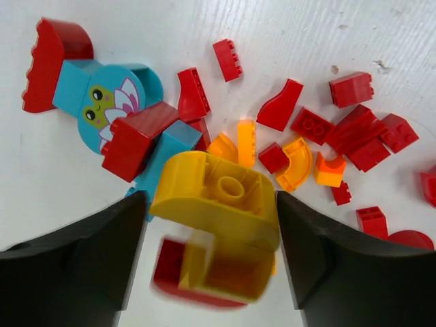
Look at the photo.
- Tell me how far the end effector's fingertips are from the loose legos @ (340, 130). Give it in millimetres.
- 97 mm.
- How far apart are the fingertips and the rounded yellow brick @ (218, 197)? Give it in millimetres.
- 33 mm.
